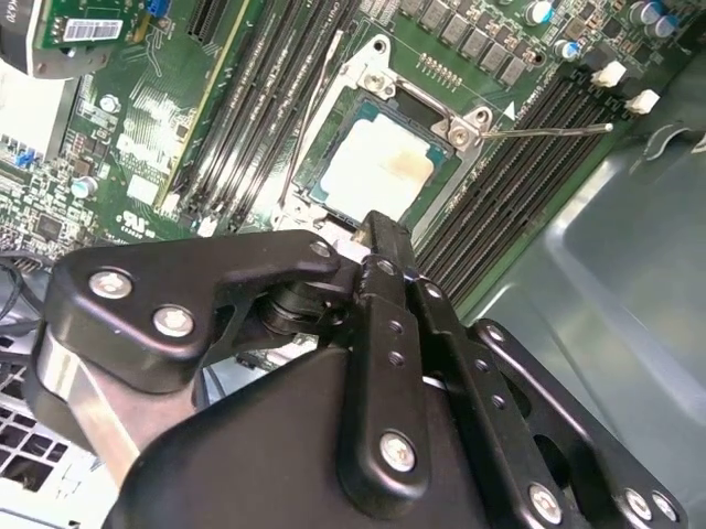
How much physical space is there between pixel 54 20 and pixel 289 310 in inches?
4.29

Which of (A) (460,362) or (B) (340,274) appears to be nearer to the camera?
(A) (460,362)

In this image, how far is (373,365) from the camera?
0.252ft

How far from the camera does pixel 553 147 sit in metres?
0.207

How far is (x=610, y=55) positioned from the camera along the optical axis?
0.580ft

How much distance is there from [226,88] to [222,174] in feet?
0.136

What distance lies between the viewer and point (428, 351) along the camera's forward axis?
10.6cm

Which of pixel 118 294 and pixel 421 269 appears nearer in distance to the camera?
pixel 118 294

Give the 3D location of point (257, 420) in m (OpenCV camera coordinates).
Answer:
(-0.014, 0.023, 0.064)

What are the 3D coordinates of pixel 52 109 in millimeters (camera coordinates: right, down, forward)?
(-134, -68, 193)

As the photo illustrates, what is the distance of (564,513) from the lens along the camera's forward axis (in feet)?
0.217

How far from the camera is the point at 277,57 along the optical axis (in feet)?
0.621

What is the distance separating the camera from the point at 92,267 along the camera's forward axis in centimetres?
7.0

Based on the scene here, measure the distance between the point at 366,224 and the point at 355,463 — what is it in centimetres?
11.1

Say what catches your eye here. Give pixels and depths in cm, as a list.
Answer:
- cpu [381,165]: 20.6 cm

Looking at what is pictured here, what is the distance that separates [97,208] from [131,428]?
199mm

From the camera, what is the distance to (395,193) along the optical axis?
0.696 ft

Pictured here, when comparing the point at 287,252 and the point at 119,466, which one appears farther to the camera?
the point at 287,252
